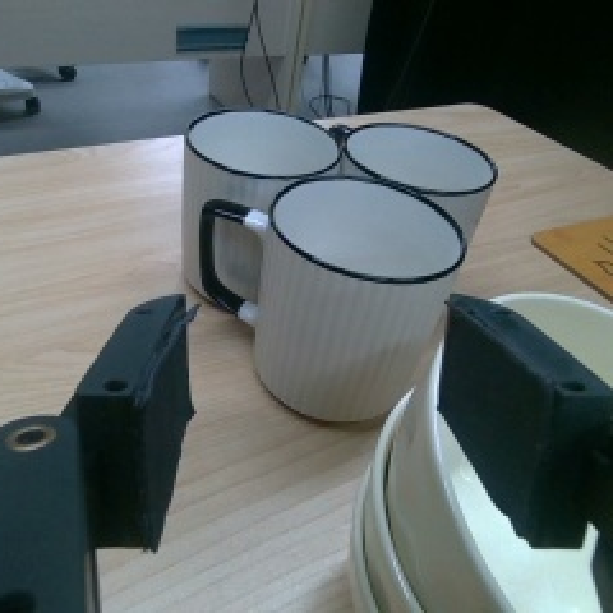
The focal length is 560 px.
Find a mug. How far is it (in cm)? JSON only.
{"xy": [361, 243], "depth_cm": 29.4}
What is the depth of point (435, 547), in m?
0.121
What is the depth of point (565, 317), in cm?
17.4
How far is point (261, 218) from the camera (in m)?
0.267
